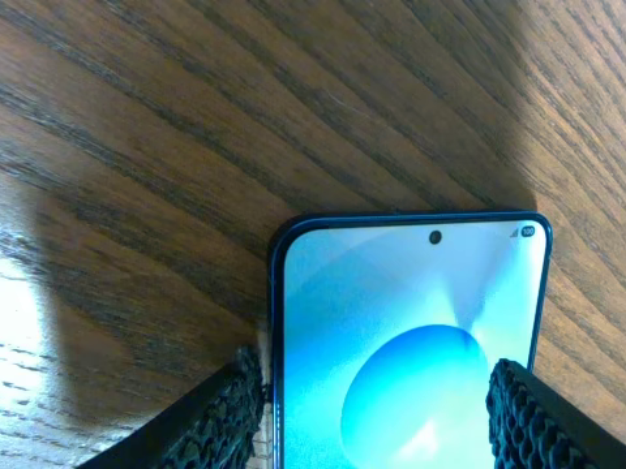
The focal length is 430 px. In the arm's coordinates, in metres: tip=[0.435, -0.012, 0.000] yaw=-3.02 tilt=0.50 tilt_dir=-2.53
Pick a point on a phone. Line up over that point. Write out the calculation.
Phone: at (408, 300)
Where the gripper would land: (357, 369)
Error right in the picture ≈ 0.013 m
Error up in the picture ≈ 0.017 m
Picture right, in the arm's axes = (cos(yaw), sin(yaw)) = (cos(-3.02), sin(-3.02)) = (-0.993, -0.121)
Picture up, in the arm's axes = (-sin(yaw), cos(yaw)) = (0.121, -0.993)
Move = error right · picture right + error up · picture up = 0.013 · (-0.993, -0.121) + 0.017 · (0.121, -0.993) = (-0.011, -0.018) m
New position = tip + move = (0.435, -0.012) + (-0.011, -0.018) = (0.424, -0.030) m
Length of the move = √((-0.011)² + (-0.018)²) = 0.021 m
Lined up before the move (within 0.02 m)? 0.021 ≥ 0.02, so no
